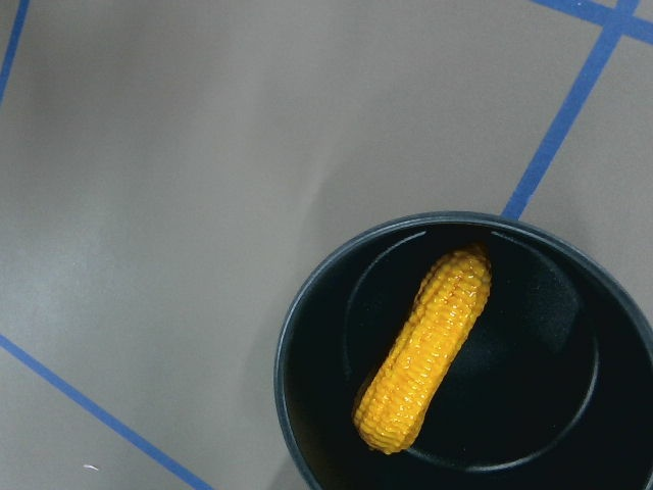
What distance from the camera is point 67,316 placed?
0.388 m

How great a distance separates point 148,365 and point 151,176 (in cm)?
14.7

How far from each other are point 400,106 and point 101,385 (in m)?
0.319

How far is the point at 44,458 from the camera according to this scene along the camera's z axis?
1.351 feet

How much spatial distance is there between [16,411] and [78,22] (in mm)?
335

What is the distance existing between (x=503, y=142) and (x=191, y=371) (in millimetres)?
269

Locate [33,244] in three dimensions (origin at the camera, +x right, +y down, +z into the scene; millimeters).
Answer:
(-245, 1, 392)

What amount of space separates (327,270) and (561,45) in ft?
0.591

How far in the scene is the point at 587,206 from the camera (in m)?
0.261

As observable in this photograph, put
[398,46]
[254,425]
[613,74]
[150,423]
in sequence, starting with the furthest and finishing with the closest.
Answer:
[150,423] → [254,425] → [398,46] → [613,74]

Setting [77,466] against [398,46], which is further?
[77,466]

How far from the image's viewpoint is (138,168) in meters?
0.352

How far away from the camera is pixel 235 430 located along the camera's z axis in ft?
1.140

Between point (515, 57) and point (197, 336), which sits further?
point (197, 336)

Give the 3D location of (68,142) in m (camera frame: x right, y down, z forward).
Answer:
(-0.203, -0.079, 0.370)

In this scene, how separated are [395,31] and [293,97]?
0.075m

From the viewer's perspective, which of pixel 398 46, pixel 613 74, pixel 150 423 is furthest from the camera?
pixel 150 423

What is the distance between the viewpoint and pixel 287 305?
32.4 centimetres

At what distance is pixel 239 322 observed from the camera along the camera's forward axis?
13.27 inches

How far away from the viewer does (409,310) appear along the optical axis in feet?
0.959

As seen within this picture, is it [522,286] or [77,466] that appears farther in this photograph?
[77,466]

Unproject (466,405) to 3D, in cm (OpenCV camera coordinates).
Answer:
(8.6, 10.0, 28.9)

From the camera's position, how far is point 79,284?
1.249ft
